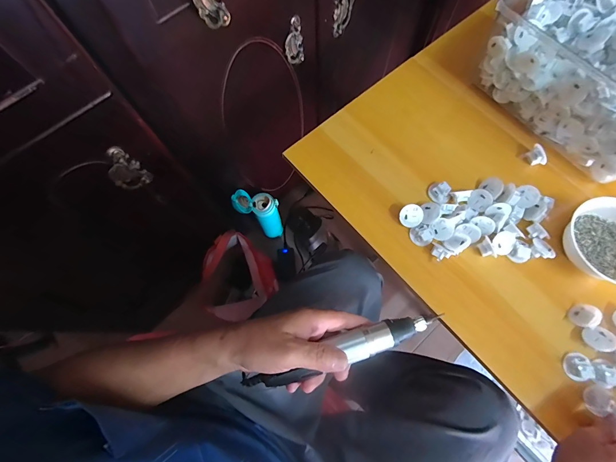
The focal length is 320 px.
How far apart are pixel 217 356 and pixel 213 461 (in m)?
0.116

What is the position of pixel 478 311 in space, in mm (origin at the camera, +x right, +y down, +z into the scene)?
(228, 108, 425)

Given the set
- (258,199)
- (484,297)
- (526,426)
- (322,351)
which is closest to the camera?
(322,351)

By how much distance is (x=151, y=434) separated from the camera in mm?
306

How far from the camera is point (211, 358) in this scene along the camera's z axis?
1.039ft

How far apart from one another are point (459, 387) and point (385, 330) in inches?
7.40

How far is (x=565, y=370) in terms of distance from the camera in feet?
1.308

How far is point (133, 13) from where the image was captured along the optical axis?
1.113 feet

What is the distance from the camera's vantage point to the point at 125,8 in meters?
0.331

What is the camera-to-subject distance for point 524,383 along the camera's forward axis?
1.283ft

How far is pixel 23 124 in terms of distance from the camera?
12.28 inches

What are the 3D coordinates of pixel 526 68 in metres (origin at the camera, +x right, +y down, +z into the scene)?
(0.307, -0.229, 0.446)

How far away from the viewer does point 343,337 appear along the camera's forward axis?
0.347m

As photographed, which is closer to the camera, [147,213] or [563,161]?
[563,161]

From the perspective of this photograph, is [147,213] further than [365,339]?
Yes

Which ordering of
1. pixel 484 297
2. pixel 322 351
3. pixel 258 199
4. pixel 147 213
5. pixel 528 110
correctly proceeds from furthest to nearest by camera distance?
pixel 258 199, pixel 147 213, pixel 528 110, pixel 484 297, pixel 322 351

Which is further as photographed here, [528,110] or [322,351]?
[528,110]

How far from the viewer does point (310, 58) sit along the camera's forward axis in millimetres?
597

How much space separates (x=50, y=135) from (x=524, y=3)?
62.9cm

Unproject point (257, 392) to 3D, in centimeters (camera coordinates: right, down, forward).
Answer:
(-7.3, 23.4, 46.0)

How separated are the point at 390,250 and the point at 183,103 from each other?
1.301 feet

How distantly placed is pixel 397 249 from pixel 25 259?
614 millimetres

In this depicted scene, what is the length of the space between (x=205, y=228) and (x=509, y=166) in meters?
0.758
